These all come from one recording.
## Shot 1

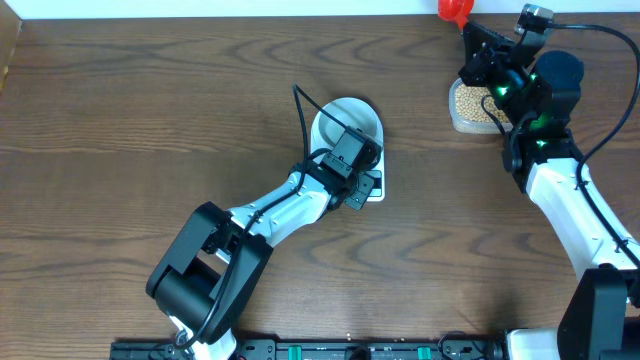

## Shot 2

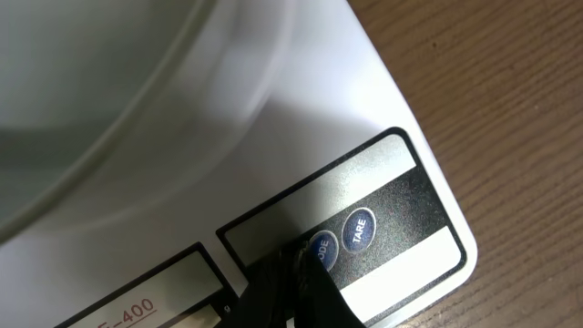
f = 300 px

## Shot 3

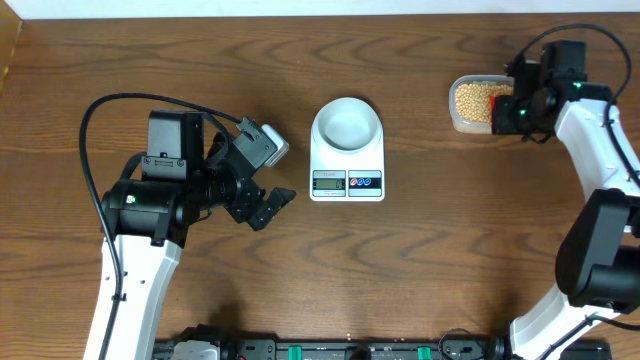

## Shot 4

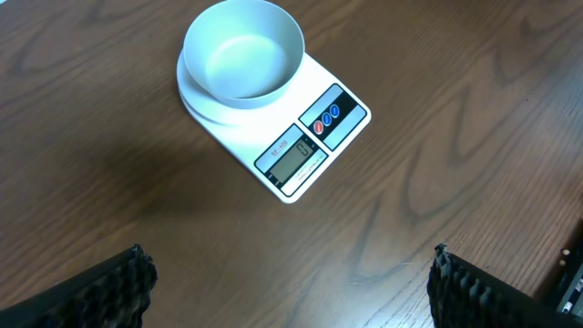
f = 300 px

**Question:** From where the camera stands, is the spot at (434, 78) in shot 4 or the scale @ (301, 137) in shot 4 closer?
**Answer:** the scale @ (301, 137) in shot 4

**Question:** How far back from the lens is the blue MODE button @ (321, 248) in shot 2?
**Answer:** 3.8 in

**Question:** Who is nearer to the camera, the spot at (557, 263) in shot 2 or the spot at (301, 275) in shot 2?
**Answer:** the spot at (301, 275) in shot 2

